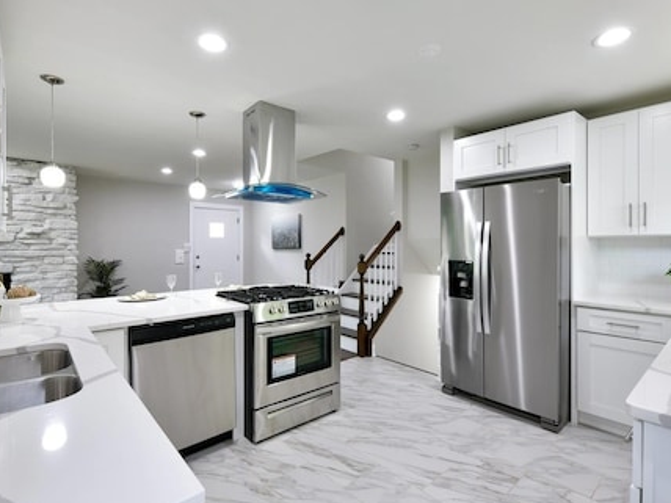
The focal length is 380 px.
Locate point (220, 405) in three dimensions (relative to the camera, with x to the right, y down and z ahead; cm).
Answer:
(-74, 98, 241)

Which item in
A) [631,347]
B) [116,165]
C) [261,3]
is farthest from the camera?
[116,165]

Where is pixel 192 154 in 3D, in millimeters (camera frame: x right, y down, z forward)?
(-1712, -1165, 4446)

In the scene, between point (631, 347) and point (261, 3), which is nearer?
point (261, 3)

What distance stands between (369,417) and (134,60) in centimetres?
287

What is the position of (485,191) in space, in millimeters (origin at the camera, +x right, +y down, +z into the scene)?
(1172, -471, 2943)

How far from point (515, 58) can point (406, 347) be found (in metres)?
3.05

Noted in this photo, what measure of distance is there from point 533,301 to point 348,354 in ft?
8.14

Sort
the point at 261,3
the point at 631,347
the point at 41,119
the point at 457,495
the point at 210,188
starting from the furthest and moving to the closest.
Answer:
the point at 210,188, the point at 41,119, the point at 631,347, the point at 457,495, the point at 261,3

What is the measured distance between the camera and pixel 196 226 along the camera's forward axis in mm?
6871

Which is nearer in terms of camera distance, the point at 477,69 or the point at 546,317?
the point at 477,69

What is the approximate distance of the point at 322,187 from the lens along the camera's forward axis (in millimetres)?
5973

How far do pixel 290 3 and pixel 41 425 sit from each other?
69.2 inches

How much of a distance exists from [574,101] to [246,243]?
6053 millimetres

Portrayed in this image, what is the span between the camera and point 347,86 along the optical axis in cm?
249

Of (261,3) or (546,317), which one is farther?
(546,317)

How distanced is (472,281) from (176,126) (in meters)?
2.92

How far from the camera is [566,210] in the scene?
8.97 ft

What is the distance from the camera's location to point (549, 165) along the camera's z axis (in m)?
2.84

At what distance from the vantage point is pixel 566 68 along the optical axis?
2241mm

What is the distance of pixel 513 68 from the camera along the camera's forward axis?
7.34 ft

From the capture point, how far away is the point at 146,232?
6313mm

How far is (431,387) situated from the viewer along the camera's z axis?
11.5 feet
